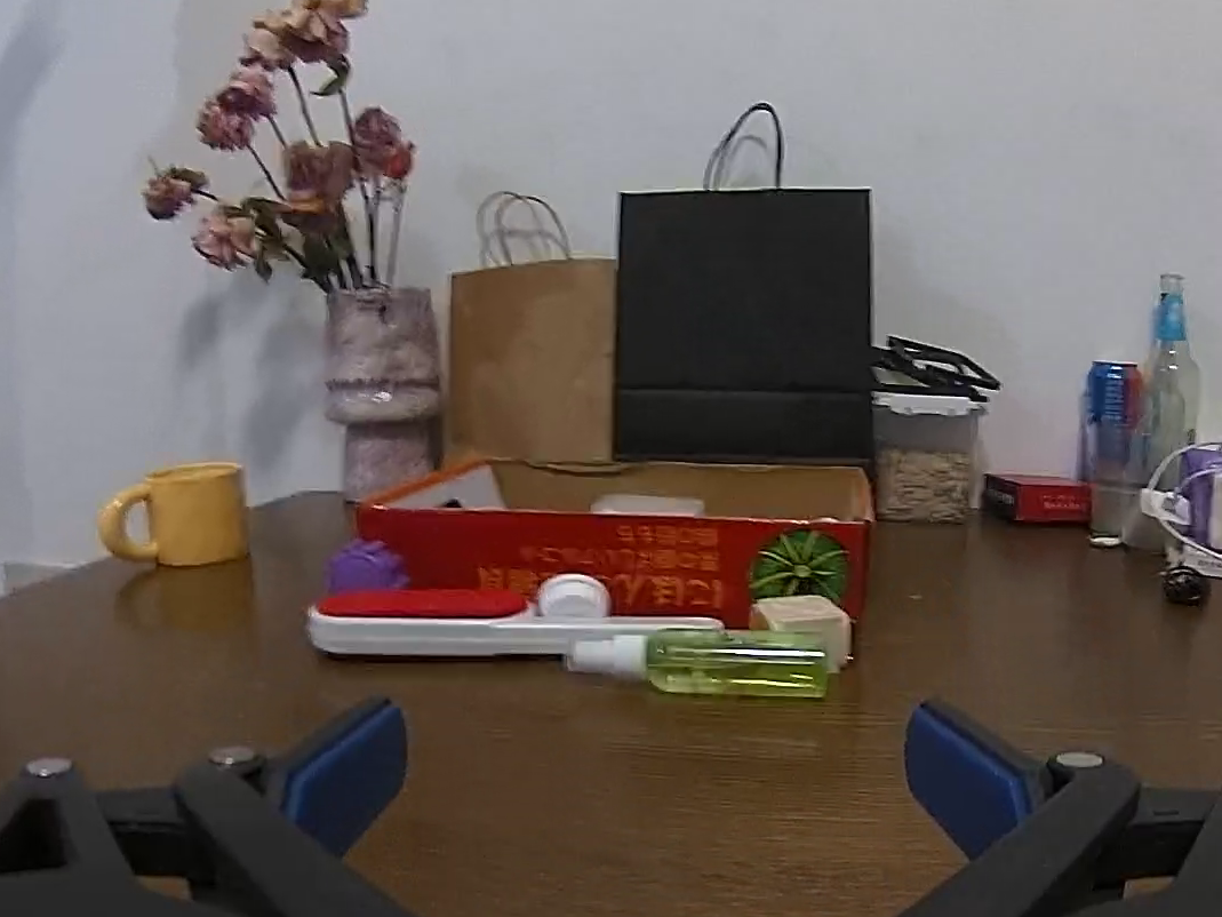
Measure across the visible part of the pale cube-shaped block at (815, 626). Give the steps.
Real size: about 5.4 cm
Opposite edges: (765, 598), (852, 647)
Size in pixels = sqrt((852 - 765)^2 + (647 - 598)^2) = 100 px
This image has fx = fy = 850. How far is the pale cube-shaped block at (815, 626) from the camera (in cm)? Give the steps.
Depth = focal length * real size / size in pixels = 850 * 5.4 / 100 = 45.9 cm
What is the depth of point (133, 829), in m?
0.074
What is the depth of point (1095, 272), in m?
0.826
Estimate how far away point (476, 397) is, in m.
0.931
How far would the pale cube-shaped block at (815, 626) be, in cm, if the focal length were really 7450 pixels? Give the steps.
Depth = focal length * real size / size in pixels = 7450 * 5.4 / 100 = 402.3 cm
